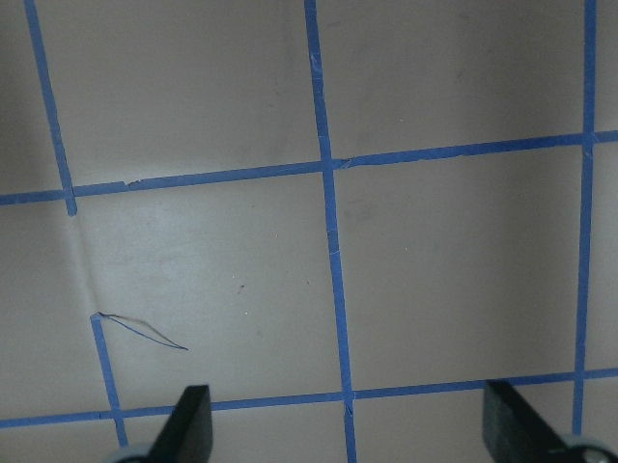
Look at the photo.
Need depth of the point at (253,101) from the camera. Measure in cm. 40.3 centimetres
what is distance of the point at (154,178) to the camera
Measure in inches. 16.5 inches
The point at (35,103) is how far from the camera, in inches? 16.0 inches
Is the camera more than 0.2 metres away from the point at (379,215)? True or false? true
